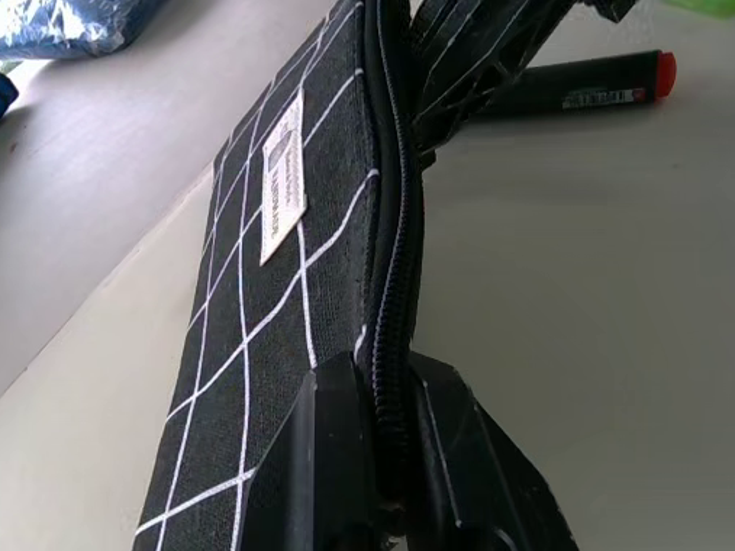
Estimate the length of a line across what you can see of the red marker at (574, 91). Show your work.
Actual size ≈ 1.7 cm
Opposite edges: (571, 63), (577, 111)
Size in pixels = sqrt((577 - 571)^2 + (111 - 63)^2) = 48 px
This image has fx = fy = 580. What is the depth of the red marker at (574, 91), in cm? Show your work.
Distance = focal length * actual size / size in pixels = 580 * 1.7 / 48 = 20.5 cm
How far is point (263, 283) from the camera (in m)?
0.157
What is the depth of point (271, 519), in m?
0.065
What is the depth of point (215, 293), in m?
0.192
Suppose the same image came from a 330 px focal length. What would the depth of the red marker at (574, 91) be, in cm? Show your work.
Distance = focal length * actual size / size in pixels = 330 * 1.7 / 48 = 11.7 cm
